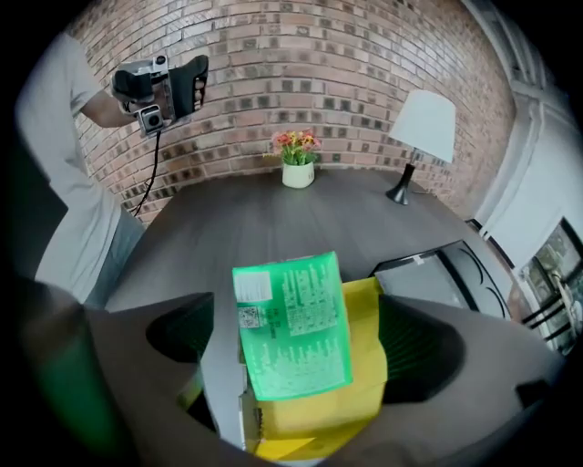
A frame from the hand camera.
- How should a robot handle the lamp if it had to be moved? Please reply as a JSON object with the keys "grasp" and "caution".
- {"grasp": "Hold it by the dark stand and keep it upright.", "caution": "Avoid squeezing or pressing on the shade."}
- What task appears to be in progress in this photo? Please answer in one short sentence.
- A gripper appears to be handling a green package with printed text on it above a table.
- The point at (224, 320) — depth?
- Approximately 7.0in.
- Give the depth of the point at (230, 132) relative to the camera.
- Approximately 18.2in.
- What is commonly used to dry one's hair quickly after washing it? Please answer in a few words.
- A hair dryer
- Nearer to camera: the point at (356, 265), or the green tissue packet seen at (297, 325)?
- The green tissue packet seen at (297, 325).
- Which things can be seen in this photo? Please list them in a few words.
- Green package, yellow object, potted flowers, lamp, table, brick wall, person, hand-held device
